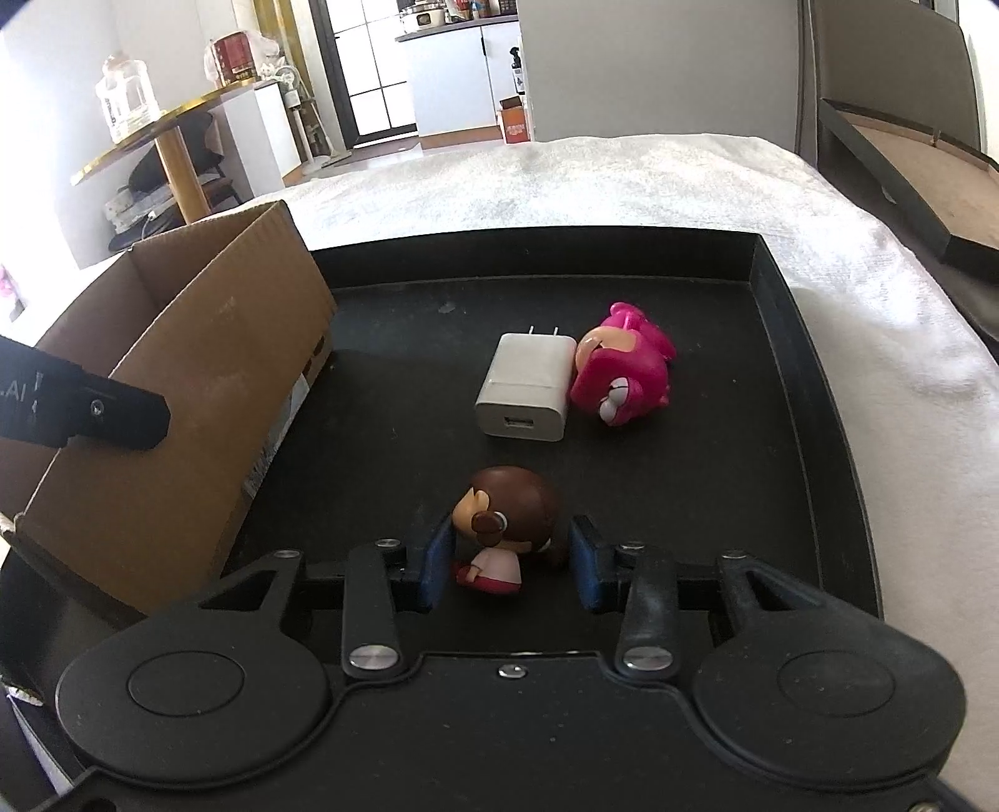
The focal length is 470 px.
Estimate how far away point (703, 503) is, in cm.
16.2
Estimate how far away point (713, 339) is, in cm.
22.1
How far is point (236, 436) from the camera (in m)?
0.166
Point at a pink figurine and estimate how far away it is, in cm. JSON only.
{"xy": [625, 375], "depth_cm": 17.3}
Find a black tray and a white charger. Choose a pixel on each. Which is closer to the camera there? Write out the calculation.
Black tray: at (400, 388), depth ~ 22.8 cm
White charger: at (528, 391), depth ~ 18.6 cm
Depths: 18.6 < 22.8
Closer: white charger
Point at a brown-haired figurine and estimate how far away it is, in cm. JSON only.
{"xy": [512, 506], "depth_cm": 12.5}
